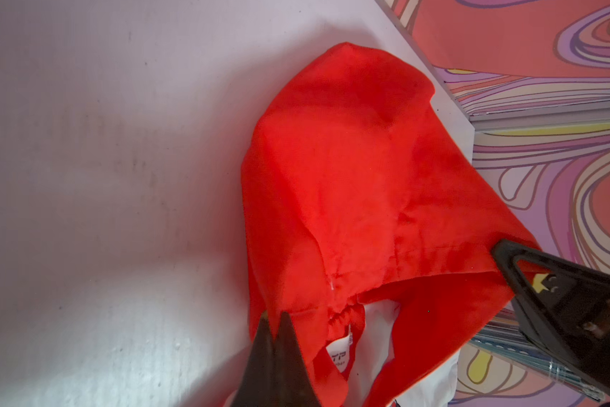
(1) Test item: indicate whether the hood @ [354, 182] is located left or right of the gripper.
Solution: Right.
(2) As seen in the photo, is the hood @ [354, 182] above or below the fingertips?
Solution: Above.
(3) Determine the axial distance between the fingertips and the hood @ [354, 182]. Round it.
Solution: Roughly 9 cm.
